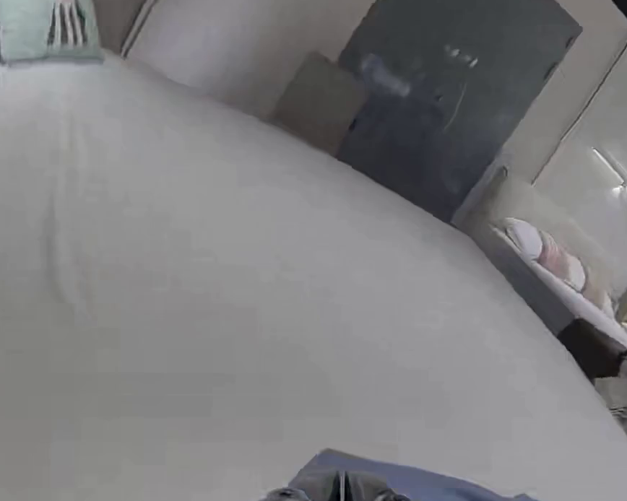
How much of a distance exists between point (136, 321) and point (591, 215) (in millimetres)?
4089

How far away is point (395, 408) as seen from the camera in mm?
357

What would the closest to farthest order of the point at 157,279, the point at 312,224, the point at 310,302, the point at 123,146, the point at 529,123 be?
the point at 157,279
the point at 310,302
the point at 123,146
the point at 312,224
the point at 529,123

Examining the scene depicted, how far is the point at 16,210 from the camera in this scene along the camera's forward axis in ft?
1.035

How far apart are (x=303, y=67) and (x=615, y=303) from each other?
4.106 m

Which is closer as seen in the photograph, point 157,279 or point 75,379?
point 75,379

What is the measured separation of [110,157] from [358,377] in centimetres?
42.3

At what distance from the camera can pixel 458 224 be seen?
10.834 ft

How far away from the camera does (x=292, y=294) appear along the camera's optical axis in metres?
0.444

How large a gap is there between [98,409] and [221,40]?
2827 millimetres

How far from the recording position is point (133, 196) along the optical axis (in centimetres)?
44.8

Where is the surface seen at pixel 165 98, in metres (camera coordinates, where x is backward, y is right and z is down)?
(-0.961, -0.373, -0.387)

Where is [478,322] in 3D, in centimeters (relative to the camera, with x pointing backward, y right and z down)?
(-71.9, 30.9, 13.1)

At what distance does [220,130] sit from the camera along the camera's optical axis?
92.7cm

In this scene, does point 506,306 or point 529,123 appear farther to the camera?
point 529,123

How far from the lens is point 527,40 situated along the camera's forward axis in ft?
8.667

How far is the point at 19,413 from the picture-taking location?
0.175 meters

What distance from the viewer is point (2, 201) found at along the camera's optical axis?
1.028 ft

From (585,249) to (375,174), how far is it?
6.833 feet

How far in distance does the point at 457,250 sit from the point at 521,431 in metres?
0.806

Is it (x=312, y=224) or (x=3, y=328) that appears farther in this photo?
(x=312, y=224)

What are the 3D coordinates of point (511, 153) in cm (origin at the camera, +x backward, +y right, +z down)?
(-304.8, 158.2, -83.1)

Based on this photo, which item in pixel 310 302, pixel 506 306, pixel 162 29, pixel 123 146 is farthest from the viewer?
pixel 162 29
